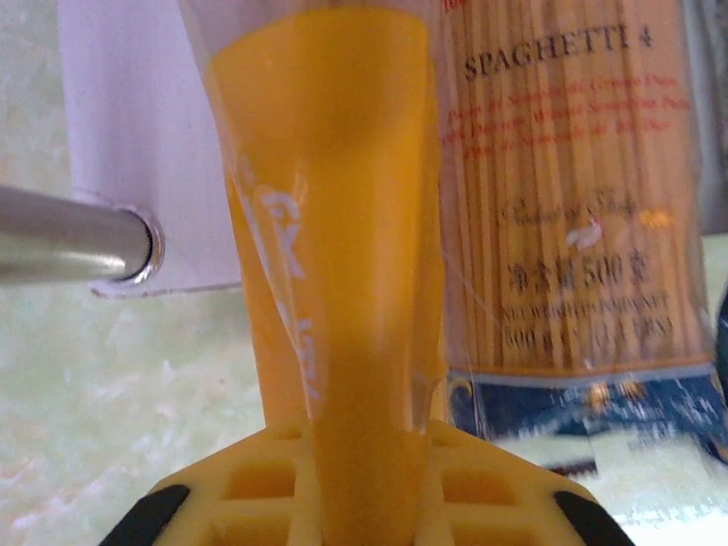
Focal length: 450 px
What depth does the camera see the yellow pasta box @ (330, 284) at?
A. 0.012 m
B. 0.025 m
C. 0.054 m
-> C
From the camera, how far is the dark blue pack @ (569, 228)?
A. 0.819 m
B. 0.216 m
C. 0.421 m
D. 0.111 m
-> D
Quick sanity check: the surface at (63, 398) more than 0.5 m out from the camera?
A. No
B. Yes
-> A
